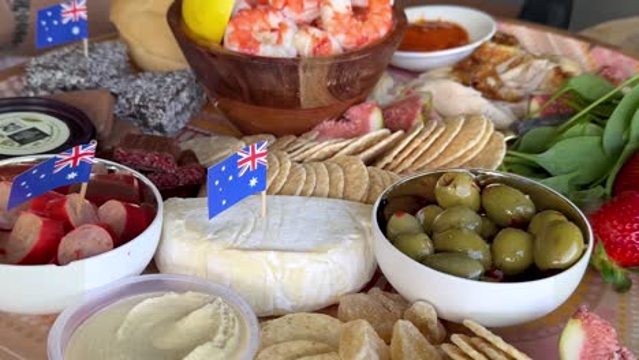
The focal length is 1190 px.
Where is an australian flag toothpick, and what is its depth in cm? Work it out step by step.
Pixel: (53, 173)
Edges: (8, 201), (94, 153)
Apparent span = sqrt((94 - 8)**2 + (201 - 153)**2) = 98 px
Physical span ~ 5.0 cm
Depth = focal length * physical span / apparent span = 1190 * 5.0 / 98 = 60.7 cm
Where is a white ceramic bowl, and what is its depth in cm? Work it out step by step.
Pixel: (470, 291)
Edges: (374, 250), (582, 277)
Apparent span = sqrt((582 - 374)**2 + (277 - 250)**2) = 210 px
Physical span ~ 10.3 cm
Depth = focal length * physical span / apparent span = 1190 * 10.3 / 210 = 58.4 cm
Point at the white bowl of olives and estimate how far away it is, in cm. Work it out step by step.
Pixel: (479, 246)
Edges: (373, 227), (586, 262)
Apparent span = sqrt((586 - 373)**2 + (262 - 227)**2) = 216 px
Physical span ~ 10.8 cm
Depth = focal length * physical span / apparent span = 1190 * 10.8 / 216 = 59.5 cm
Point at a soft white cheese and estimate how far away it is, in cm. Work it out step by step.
Pixel: (273, 248)
Edges: (161, 240), (374, 259)
Apparent span = sqrt((374 - 161)**2 + (259 - 240)**2) = 214 px
Physical span ~ 11.1 cm
Depth = focal length * physical span / apparent span = 1190 * 11.1 / 214 = 61.7 cm
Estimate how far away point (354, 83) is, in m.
0.728
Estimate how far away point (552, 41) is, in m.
0.908
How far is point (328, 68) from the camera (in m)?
0.701
